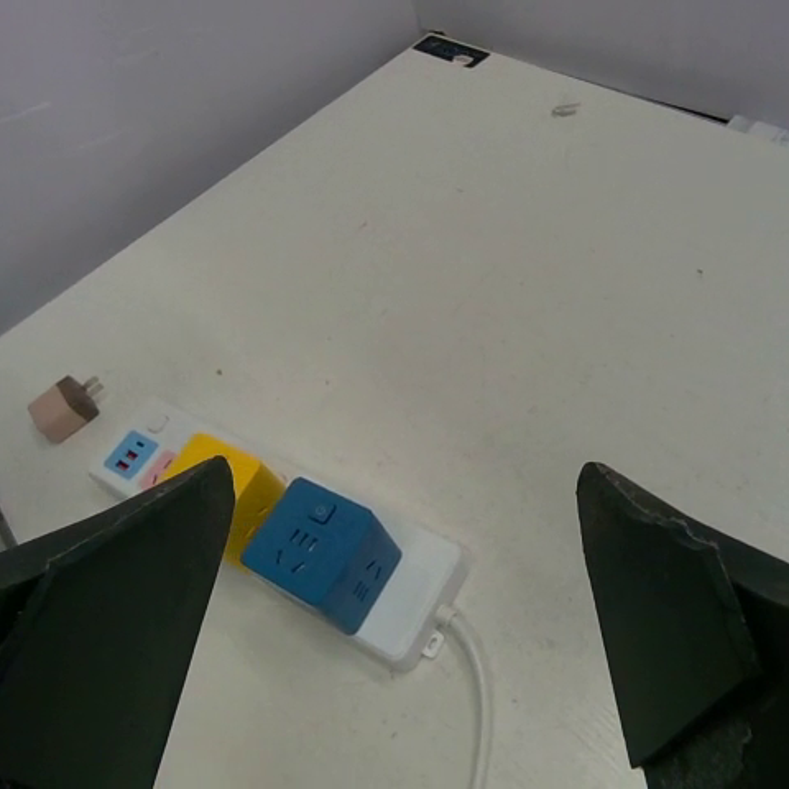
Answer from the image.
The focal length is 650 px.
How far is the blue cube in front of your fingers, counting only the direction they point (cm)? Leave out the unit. 7.8
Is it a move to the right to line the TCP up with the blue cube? No.
